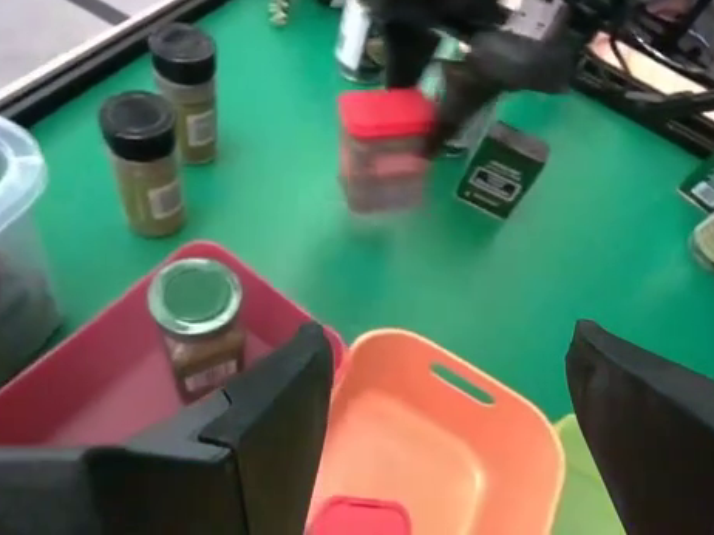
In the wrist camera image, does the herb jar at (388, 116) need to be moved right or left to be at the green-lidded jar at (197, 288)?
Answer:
Left.
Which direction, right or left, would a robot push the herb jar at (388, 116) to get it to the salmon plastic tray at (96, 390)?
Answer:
Left.
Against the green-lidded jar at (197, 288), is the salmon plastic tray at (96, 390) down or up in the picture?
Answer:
Down.
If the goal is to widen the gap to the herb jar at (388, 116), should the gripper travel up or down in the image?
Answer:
Down.
